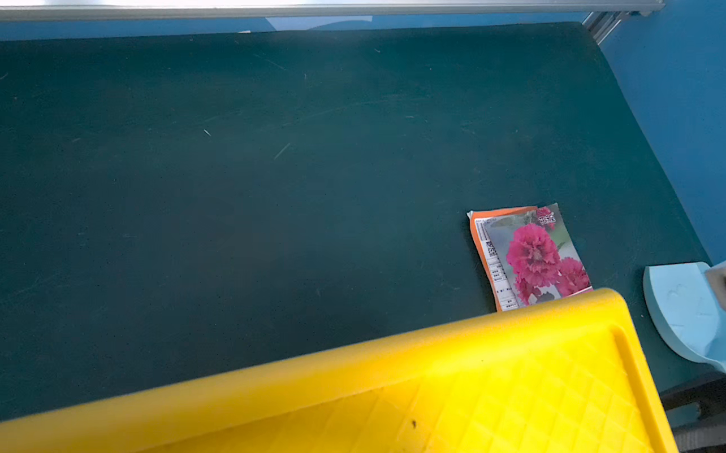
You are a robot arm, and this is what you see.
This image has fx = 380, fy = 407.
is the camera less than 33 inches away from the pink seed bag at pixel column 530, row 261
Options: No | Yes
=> Yes
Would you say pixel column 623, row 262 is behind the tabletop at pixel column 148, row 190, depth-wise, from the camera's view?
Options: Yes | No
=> Yes
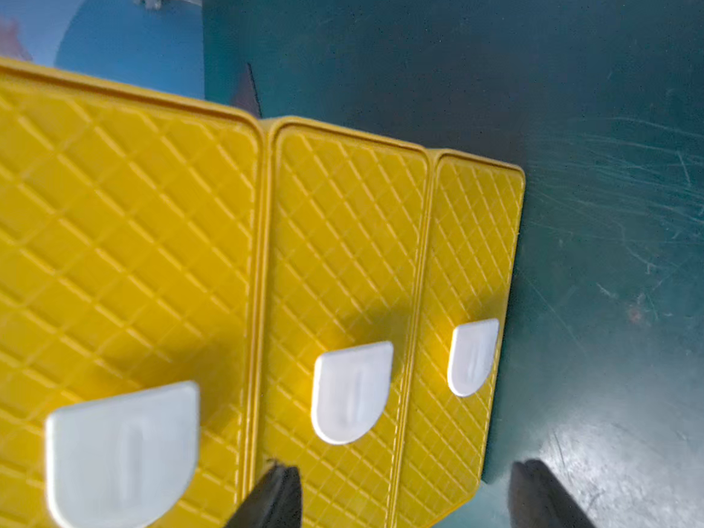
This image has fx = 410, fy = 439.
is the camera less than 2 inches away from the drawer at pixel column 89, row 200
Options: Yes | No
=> No
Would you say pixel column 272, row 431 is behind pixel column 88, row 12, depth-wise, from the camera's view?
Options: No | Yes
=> No
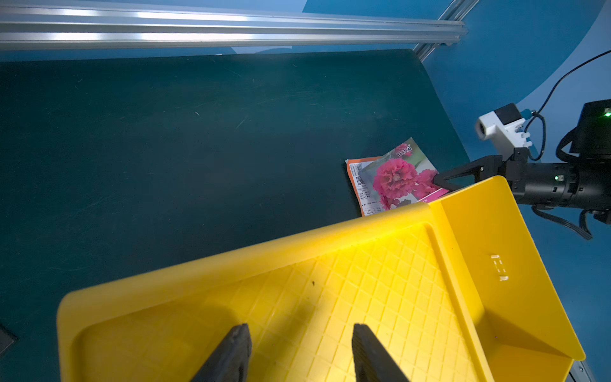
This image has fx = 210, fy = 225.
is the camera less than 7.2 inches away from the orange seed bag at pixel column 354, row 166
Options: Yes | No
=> No
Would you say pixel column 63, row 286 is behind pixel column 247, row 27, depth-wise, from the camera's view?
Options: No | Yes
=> No
